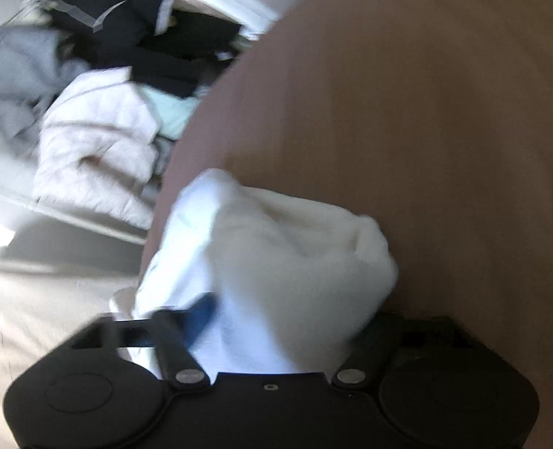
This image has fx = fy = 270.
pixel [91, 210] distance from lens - 79.3cm
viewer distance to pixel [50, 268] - 58.6cm
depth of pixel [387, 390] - 4.9cm
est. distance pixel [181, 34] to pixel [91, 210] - 108.4cm
